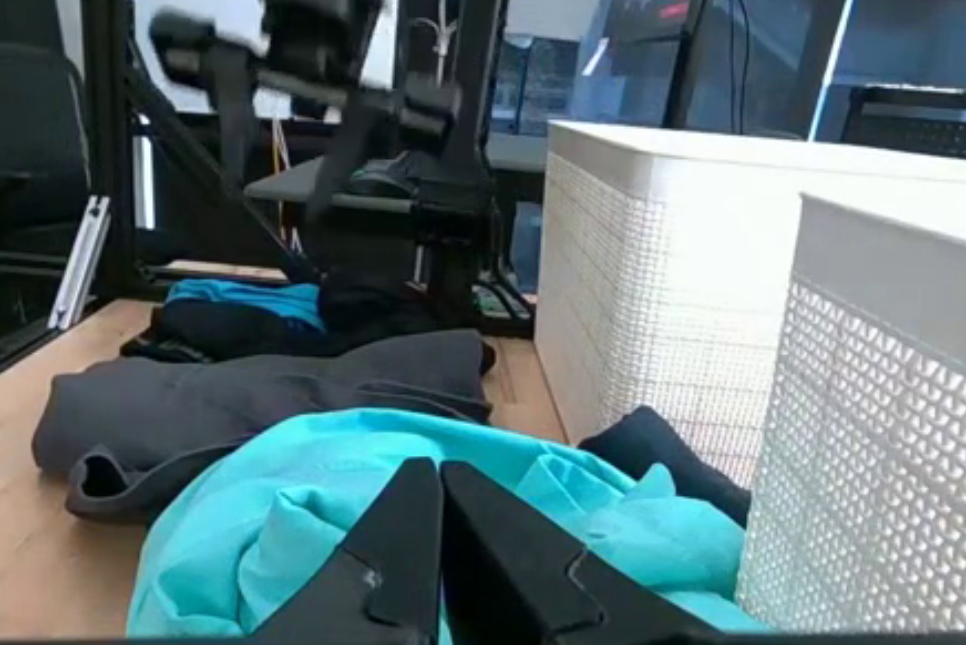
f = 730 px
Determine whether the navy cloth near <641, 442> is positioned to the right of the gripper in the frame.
Yes
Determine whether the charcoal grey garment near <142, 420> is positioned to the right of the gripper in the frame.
No
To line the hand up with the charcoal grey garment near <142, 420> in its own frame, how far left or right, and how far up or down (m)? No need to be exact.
Left by 0.15 metres; down by 0.12 metres
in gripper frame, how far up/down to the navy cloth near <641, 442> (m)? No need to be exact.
Down by 0.11 metres
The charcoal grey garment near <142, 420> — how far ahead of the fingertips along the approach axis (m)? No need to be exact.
0.29 metres
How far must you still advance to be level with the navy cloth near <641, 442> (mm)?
241 millimetres
